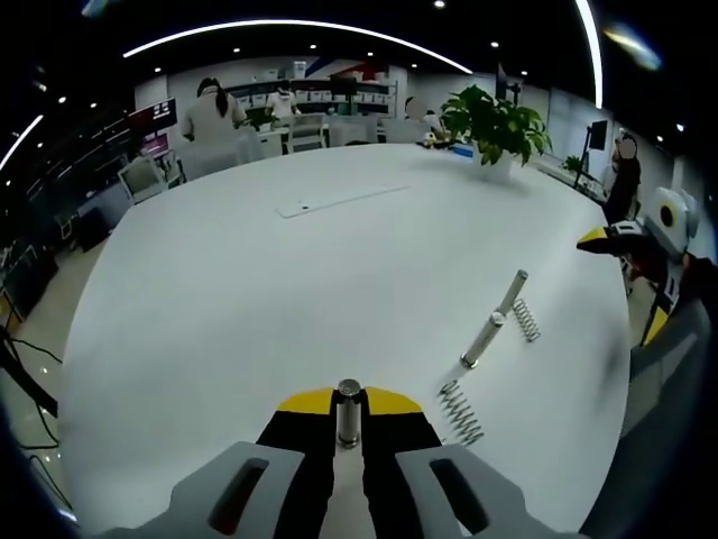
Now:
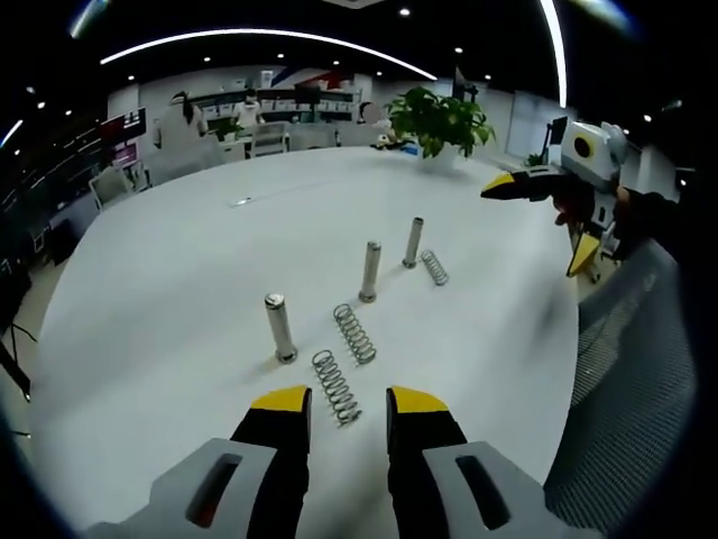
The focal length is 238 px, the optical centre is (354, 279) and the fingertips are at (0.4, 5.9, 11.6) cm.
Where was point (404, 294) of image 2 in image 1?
[502, 356]
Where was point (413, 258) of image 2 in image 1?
[507, 311]
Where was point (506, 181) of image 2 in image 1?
[600, 236]
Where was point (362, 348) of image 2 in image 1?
[470, 426]
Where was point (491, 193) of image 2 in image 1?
[586, 243]
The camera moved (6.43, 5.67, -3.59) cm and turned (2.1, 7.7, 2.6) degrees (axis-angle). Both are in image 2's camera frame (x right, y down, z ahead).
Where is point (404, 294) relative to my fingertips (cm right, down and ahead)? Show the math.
Match in image 1: (502, 356)
Lens distortion: too large to triangulate
Depth ≈ 23.1 cm
Right of the camera = (x − centre x) × depth / focal length = (404 − 354) × 23.1 / 238 = 4.9 cm
Down from the camera = (y − centre y) × depth / focal length = (294 − 279) × 23.1 / 238 = 1.5 cm
Offset = (right, down, depth) − fingertips = (4.9, 1.5, 23.1) − (0.4, 5.9, 11.6) = (4.5, -4.4, 11.5) cm
Between the fingers? no
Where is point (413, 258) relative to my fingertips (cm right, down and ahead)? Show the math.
Match in image 1: (507, 311)
Lens distortion: too large to triangulate
Depth ≈ 26.4 cm
Right of the camera ≈ 6.7 cm
Down from the camera ≈ -2.3 cm
Offset = (right, down, depth) − fingertips = (6.7, -2.3, 26.4) − (0.4, 5.9, 11.6) = (6.3, -8.2, 14.8) cm
Between the fingers? no
